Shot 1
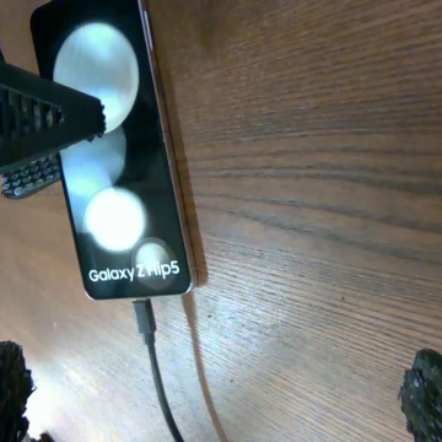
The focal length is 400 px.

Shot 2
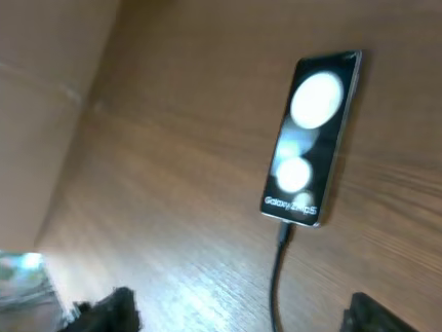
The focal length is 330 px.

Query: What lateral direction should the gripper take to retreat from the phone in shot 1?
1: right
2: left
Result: 1
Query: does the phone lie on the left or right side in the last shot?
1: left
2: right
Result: 2
